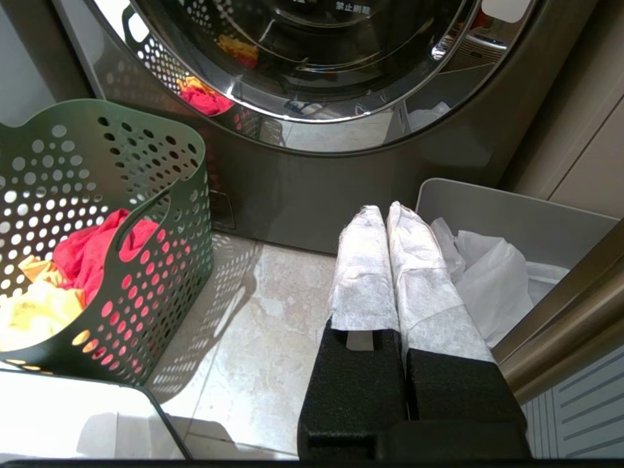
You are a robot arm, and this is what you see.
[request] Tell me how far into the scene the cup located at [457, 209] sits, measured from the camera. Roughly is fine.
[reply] Not in view
[request] Locate any basket with one point.
[reply] [64, 194]
